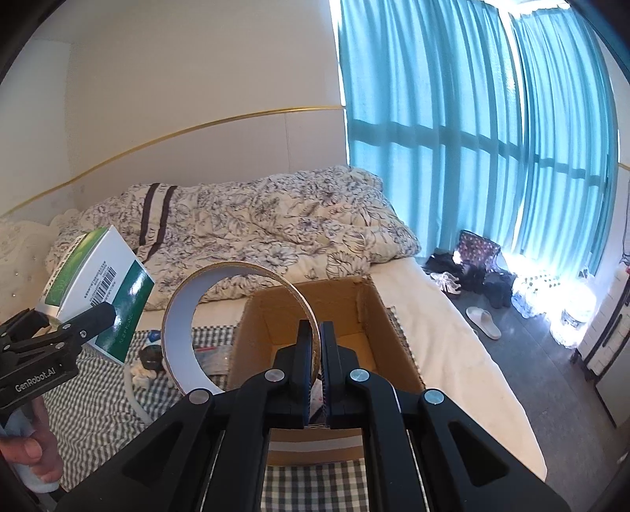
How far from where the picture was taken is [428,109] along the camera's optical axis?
1.192 m

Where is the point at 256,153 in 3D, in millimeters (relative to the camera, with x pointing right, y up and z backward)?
(-321, 615, -1228)

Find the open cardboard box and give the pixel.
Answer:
[379,327]

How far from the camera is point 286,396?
0.239 feet

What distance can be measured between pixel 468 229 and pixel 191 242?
1.963 metres

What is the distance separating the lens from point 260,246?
2.497 ft

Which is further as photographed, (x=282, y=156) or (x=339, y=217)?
(x=282, y=156)

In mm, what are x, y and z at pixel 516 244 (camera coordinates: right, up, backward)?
(1845, 181, -1650)

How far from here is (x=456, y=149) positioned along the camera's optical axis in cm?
133.8

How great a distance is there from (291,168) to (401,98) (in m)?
0.825

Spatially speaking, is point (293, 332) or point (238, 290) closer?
point (293, 332)

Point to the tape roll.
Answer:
(236, 323)

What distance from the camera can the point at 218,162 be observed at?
1.219m

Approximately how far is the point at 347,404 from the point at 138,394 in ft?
1.855

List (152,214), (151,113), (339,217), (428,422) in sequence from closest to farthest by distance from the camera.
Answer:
(428,422) → (339,217) → (152,214) → (151,113)

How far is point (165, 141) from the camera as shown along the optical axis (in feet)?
3.632

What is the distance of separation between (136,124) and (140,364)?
4.748 ft

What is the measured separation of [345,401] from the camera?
0.070 m

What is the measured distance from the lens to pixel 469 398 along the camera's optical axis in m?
0.317
